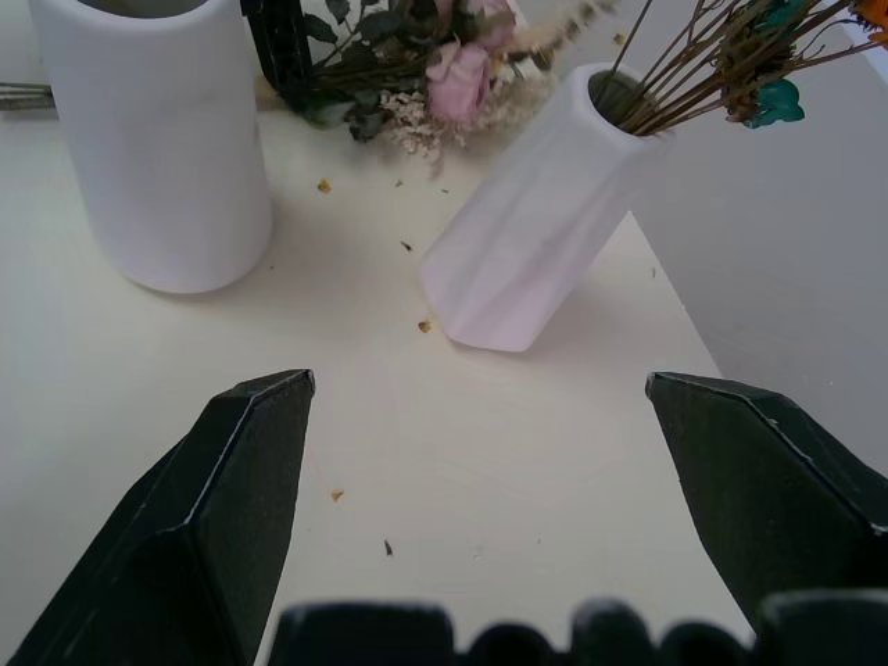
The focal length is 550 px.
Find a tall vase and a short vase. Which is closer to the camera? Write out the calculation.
Tall vase: pixel (534, 236), depth ≈ 22.5 cm
Short vase: pixel (154, 140), depth ≈ 18.1 cm
Compare the depths: 18.1 < 22.5
Closer: short vase
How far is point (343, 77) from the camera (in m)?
0.319
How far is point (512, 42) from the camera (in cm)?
35.0
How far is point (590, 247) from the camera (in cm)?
23.2
